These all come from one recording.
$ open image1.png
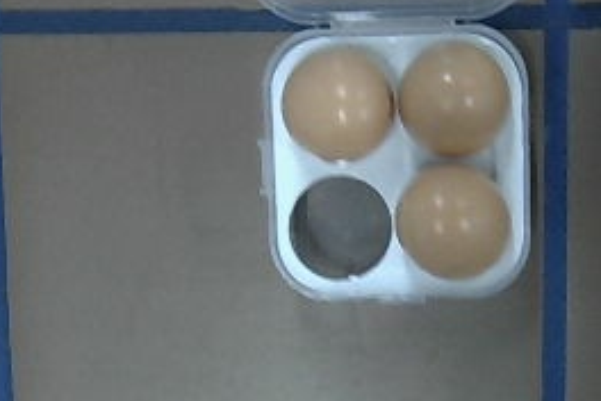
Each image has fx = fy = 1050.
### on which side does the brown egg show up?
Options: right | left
right

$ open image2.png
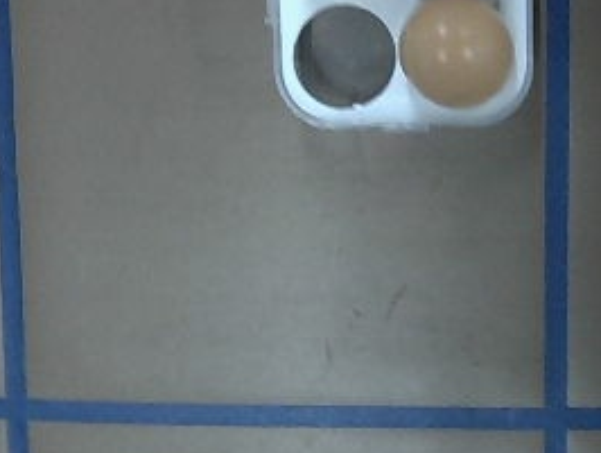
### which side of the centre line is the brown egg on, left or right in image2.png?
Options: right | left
right

